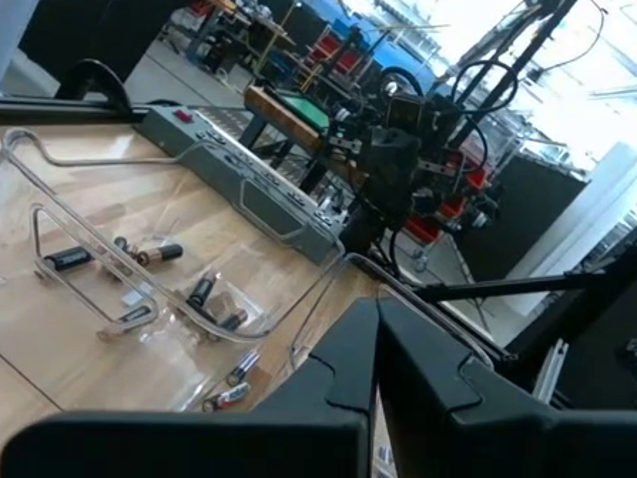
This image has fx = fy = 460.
Which is nearer in depth, the spot at pixel x=160, y=287 or the spot at pixel x=473, y=290?
spot at pixel x=160, y=287
Which is nearer in depth, the spot at pixel x=144, y=447 or the spot at pixel x=47, y=184?
spot at pixel x=144, y=447
Which is nearer in depth, the spot at pixel x=93, y=146 or the spot at pixel x=319, y=127?
spot at pixel x=93, y=146
